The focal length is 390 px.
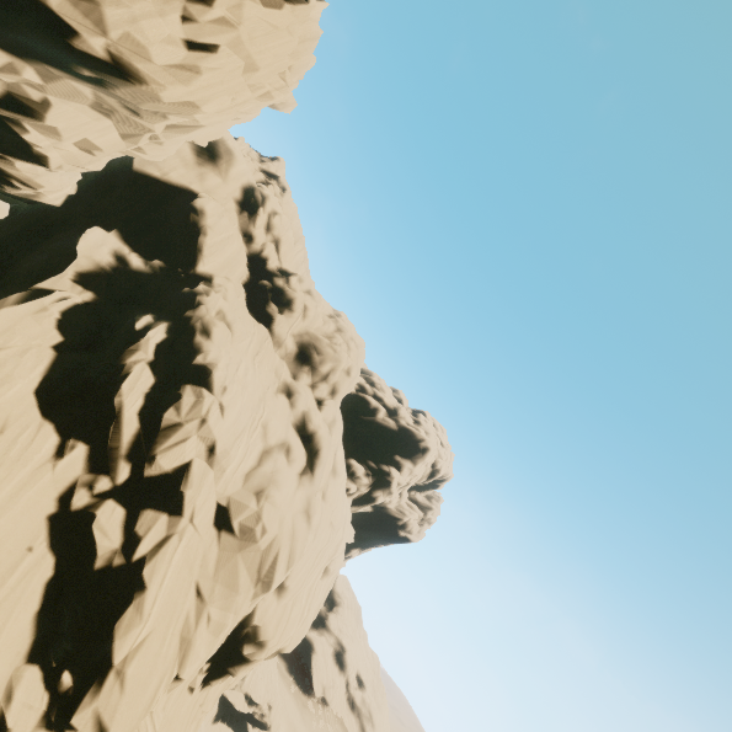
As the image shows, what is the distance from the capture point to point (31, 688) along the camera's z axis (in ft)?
39.0

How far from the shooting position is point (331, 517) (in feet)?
83.0

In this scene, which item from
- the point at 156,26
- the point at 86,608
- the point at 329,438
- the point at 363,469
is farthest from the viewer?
the point at 363,469

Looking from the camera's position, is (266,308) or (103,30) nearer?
(103,30)

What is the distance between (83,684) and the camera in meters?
12.8

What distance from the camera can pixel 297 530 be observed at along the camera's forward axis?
21914mm

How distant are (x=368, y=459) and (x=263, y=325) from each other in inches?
818

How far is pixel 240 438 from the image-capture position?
2110cm

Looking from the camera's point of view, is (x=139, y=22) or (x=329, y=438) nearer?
(x=139, y=22)

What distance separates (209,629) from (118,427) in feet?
30.4

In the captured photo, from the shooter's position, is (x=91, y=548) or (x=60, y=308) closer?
(x=91, y=548)

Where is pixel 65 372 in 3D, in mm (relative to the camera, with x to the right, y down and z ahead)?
(-12896, 252, 16572)

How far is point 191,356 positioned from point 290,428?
8.02 metres

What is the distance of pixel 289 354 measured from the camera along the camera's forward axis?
1196 inches

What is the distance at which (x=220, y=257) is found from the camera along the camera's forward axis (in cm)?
2746

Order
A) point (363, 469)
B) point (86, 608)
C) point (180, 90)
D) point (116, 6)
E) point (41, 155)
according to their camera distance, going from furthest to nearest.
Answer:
point (363, 469), point (41, 155), point (86, 608), point (180, 90), point (116, 6)

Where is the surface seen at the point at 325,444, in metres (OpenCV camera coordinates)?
(-2.86, 5.31, 26.76)

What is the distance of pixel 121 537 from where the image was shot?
15535mm

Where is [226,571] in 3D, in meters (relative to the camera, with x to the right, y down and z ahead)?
(-6.44, 9.39, 18.16)

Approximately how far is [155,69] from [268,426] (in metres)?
17.4

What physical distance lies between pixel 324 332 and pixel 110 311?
17.1 meters

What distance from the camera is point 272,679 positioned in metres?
63.1

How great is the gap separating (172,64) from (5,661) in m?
19.0
